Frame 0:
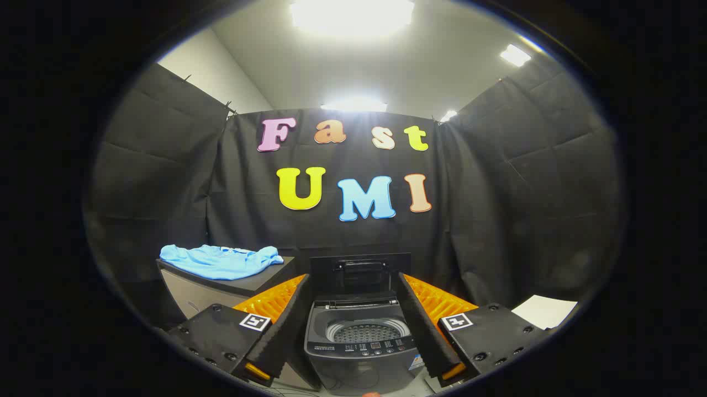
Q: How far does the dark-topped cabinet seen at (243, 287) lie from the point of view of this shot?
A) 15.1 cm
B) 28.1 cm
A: B
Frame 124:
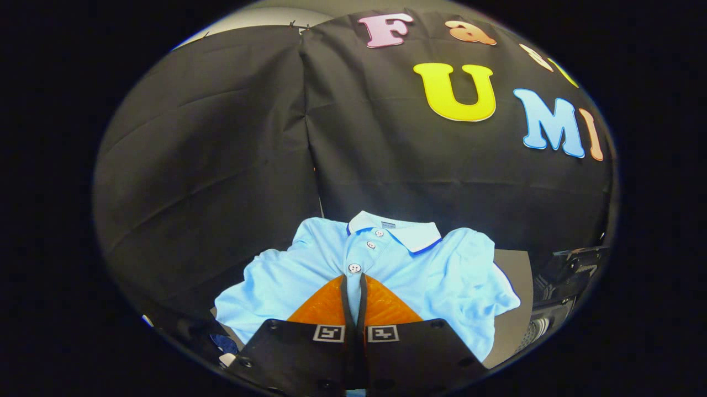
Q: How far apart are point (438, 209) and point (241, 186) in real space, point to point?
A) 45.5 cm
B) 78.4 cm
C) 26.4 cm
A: B
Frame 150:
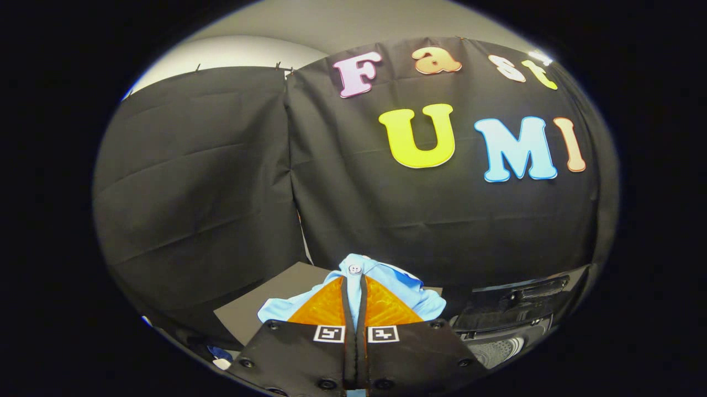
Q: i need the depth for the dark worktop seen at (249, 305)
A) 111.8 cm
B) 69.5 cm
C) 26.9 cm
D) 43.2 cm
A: C
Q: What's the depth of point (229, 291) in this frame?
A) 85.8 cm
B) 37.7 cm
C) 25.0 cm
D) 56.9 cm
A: D
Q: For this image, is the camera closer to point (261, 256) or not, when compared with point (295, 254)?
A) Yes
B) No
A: A
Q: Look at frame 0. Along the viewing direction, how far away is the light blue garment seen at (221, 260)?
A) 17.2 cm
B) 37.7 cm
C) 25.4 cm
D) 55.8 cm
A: B
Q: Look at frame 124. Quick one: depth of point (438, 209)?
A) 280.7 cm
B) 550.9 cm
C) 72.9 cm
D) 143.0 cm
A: C
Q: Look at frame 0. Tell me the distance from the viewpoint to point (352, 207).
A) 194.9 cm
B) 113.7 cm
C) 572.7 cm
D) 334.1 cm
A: B
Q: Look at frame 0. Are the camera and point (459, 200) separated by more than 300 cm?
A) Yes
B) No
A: B
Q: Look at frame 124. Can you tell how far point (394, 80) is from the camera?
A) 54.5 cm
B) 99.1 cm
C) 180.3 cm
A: A
